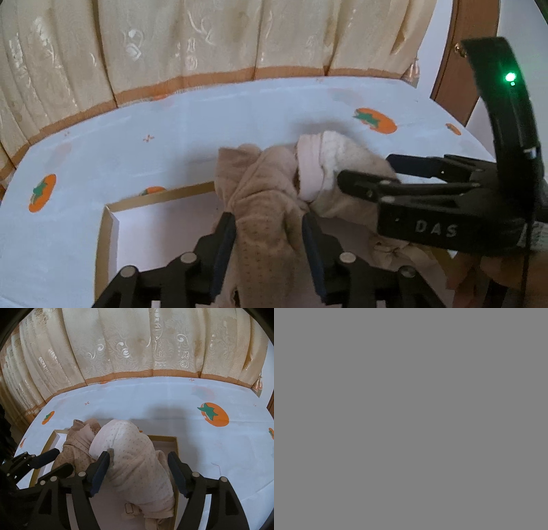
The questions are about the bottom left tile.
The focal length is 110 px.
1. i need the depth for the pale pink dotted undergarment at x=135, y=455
10.6 centimeters
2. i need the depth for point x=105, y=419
25.4 centimeters
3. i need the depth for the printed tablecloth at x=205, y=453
15.1 centimeters
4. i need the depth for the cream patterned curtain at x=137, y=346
28.8 centimeters
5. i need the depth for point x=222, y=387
27.2 centimeters
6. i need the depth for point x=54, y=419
31.7 centimeters
